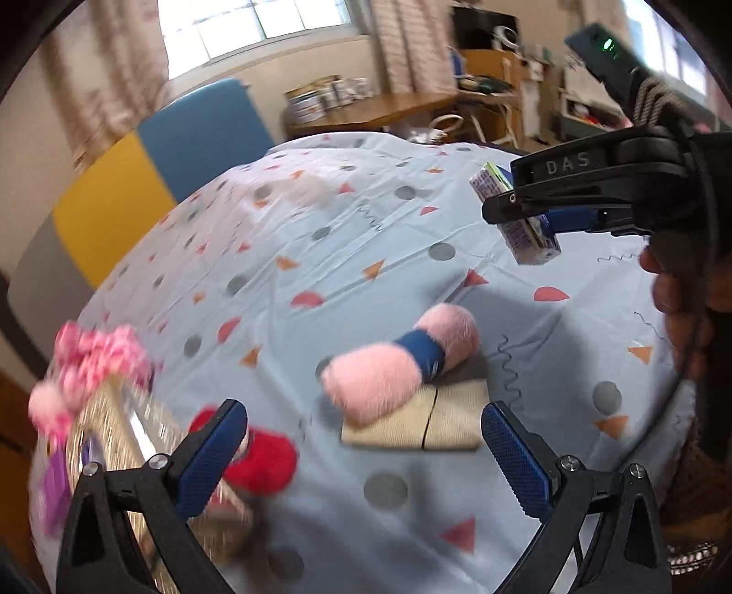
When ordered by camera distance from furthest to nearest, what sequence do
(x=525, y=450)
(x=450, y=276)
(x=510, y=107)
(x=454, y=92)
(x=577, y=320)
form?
(x=510, y=107) → (x=454, y=92) → (x=450, y=276) → (x=577, y=320) → (x=525, y=450)

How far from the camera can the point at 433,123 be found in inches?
32.77

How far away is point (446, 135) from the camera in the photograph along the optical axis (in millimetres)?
934

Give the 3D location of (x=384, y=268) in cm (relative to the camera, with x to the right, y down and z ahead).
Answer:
(2.4, -5.6, 31.2)

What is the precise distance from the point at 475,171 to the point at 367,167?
198 mm

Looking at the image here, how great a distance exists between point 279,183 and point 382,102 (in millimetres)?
838

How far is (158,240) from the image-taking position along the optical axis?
1.752ft

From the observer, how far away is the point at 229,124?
65.6 centimetres

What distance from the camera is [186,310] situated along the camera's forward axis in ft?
1.190

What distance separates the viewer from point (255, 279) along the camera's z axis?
1.143 feet

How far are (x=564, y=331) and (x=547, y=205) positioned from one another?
159 mm

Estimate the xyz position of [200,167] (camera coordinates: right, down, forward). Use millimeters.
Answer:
(-497, -462, 658)

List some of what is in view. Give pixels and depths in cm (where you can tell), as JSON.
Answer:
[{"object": "pink spotted toy", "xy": [96, 361]}, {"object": "tissue pack", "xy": [531, 238], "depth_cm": 15.0}, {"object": "blurred gold box", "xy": [110, 439]}, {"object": "table", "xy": [366, 238], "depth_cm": 35.3}, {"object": "pink roll", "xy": [394, 366], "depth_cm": 17.7}, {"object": "red plush", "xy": [263, 462], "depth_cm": 19.1}]

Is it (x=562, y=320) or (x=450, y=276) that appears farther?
(x=450, y=276)

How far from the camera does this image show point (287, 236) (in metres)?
0.385

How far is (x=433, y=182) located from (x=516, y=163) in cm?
34.0

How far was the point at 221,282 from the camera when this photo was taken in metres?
0.371

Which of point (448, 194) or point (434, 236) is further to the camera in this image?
point (448, 194)
